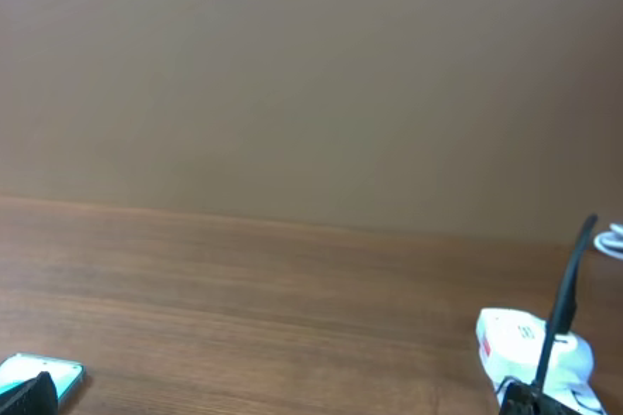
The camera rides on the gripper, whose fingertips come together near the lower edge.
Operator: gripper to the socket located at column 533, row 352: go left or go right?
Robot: right
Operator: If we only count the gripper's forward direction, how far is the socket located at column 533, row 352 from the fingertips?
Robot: 19 centimetres
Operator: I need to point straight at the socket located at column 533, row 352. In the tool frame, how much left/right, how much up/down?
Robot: 18 centimetres right / 14 centimetres down
